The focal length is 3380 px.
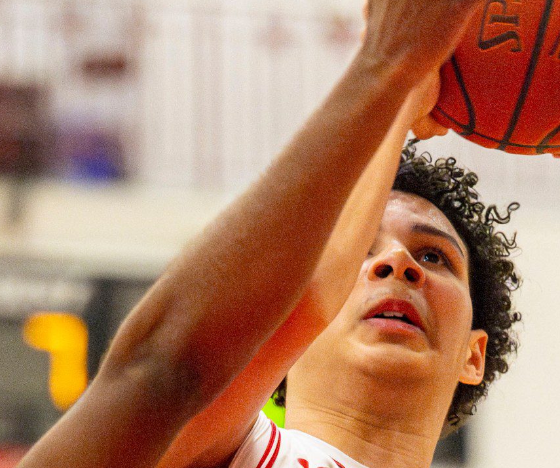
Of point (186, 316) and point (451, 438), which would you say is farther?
point (451, 438)

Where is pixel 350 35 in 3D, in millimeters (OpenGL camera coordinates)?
(399, 1127, -19274)

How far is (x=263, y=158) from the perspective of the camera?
18.8 meters

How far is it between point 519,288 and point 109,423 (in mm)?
2620

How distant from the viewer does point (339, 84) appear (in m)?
3.54

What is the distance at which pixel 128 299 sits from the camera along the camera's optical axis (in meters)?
16.2

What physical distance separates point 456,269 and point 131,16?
14363 millimetres

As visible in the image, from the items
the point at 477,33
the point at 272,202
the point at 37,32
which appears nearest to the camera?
the point at 272,202

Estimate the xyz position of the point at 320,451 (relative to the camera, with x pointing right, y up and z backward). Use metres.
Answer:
(0.06, -0.31, -4.83)

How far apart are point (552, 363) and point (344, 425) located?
12.3 metres

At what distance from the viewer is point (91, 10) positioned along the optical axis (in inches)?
763

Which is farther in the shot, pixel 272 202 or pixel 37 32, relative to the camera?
pixel 37 32

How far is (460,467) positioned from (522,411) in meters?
0.50

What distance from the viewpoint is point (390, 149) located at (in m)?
4.33

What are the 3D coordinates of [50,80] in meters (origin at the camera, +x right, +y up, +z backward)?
(-1.27, 0.85, -18.75)

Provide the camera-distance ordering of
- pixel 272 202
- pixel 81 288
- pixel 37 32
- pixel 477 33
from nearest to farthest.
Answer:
pixel 272 202 < pixel 477 33 < pixel 81 288 < pixel 37 32

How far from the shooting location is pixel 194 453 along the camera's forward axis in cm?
437

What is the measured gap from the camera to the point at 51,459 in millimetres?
3592

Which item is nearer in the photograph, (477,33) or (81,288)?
(477,33)

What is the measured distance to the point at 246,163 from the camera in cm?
1890

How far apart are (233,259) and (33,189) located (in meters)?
13.5

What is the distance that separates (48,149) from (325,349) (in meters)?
13.0

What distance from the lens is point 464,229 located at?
5.56m
